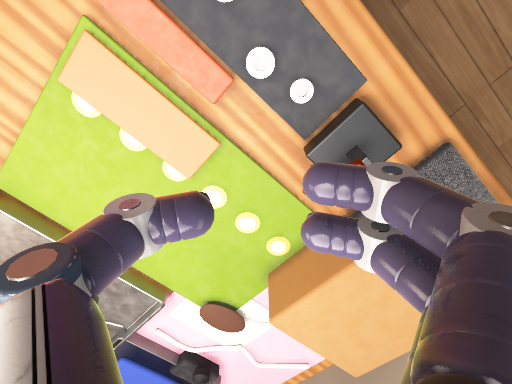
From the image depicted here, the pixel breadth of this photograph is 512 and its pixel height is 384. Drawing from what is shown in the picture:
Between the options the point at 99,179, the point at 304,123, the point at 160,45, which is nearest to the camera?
the point at 160,45

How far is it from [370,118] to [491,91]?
1.161m

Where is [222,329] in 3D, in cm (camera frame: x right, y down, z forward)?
(-12.5, 51.1, 105.0)

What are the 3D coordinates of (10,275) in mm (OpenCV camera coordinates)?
(-62, 21, 72)

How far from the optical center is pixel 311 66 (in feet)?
2.129

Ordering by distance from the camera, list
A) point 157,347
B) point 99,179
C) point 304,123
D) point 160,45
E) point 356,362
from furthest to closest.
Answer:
point 157,347 → point 356,362 → point 99,179 → point 304,123 → point 160,45

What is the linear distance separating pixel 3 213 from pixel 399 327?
1157 mm

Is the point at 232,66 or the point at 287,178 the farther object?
the point at 287,178

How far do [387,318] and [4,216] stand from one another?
1159mm

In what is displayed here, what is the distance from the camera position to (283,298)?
0.807 m

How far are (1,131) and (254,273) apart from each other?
0.817 m

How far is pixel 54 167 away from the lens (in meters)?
0.771

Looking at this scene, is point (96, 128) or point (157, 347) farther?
point (157, 347)

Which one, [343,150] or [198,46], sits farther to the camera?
[343,150]

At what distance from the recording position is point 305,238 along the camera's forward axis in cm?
11.3

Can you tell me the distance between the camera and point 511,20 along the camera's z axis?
1216 millimetres

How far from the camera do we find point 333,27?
2.023ft

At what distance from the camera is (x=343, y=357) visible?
33.79 inches

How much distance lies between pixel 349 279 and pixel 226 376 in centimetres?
90.0

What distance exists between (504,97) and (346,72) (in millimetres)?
1238

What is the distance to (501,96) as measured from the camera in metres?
1.366

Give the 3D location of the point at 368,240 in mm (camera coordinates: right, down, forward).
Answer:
(41, 18, 102)

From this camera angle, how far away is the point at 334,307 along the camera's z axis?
75.2 centimetres
